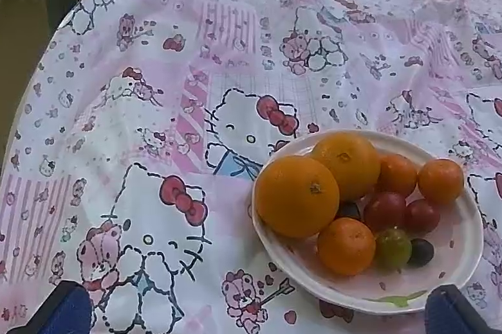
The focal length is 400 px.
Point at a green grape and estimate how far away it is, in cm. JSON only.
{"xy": [391, 243], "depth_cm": 29.0}
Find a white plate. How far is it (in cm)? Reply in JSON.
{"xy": [377, 293], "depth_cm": 28.0}
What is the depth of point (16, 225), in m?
0.304
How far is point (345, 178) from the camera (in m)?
0.317
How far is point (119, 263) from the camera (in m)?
0.257
